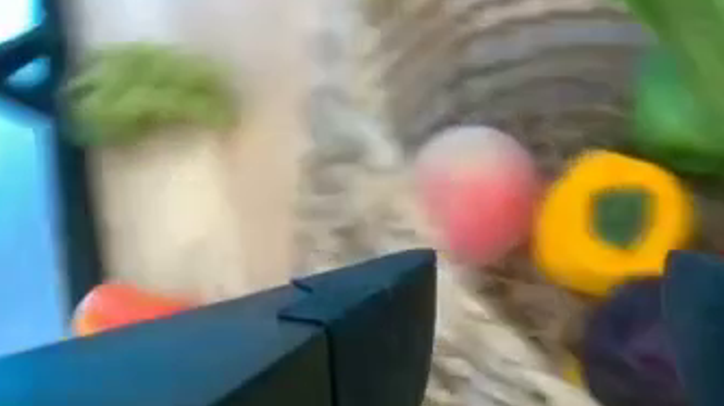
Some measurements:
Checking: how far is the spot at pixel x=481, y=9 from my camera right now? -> 12.2 in
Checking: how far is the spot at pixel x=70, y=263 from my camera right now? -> 20.9 in
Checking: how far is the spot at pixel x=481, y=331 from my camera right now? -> 7.1 in
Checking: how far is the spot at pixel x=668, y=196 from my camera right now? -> 12.0 in
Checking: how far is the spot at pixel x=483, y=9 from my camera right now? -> 12.2 in
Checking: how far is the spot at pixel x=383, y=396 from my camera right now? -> 3.2 in
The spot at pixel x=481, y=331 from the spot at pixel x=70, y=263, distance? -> 16.5 in
